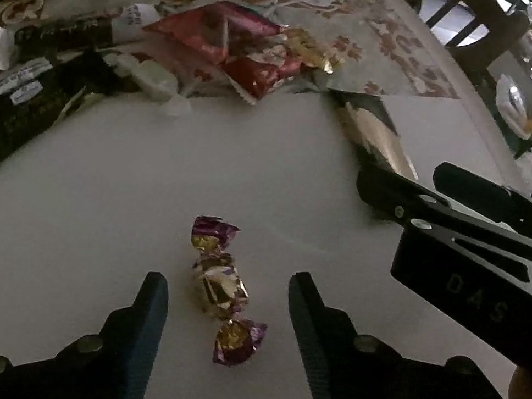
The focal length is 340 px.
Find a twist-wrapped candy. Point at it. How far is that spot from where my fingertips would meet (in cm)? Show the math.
Where the fingertips would meet: pixel (227, 283), depth ≈ 13.1 cm
Twist-wrapped candy: pixel (215, 276), depth ≈ 12.2 cm
Forward = object depth - fingertip depth = 12.2 - 13.1 = -0.9 cm
Right of the fingertips ≈ -0.4 cm
Down from the fingertips ≈ -0.5 cm
Straight-line distance = √(forward² + right² + down²) = √((-0.9)² + (-0.4)² + (-0.5)²) = 1.1 cm
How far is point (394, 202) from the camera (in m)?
0.126
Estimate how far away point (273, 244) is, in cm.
15.0
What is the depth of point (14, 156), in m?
0.145
